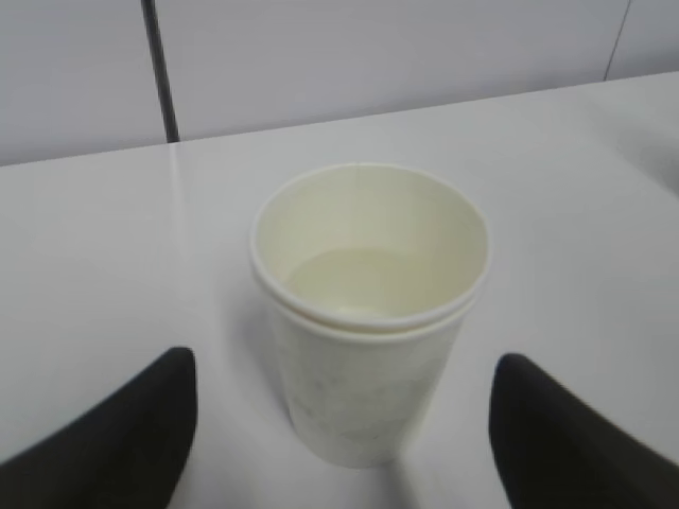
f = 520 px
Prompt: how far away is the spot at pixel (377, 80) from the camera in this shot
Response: It's 16.1 in away.

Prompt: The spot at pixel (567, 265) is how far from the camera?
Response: Approximately 11.3 in.

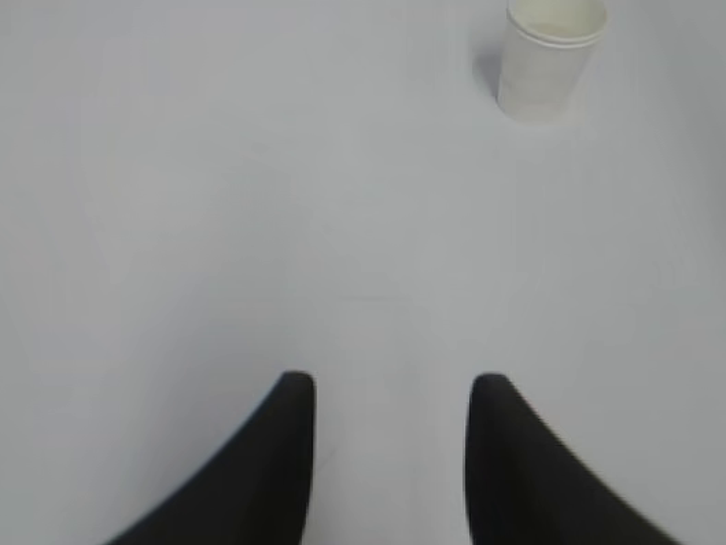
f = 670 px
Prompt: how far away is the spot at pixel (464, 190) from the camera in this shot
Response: It's 18.7 in away.

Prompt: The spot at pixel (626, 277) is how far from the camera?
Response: Approximately 17.0 in.

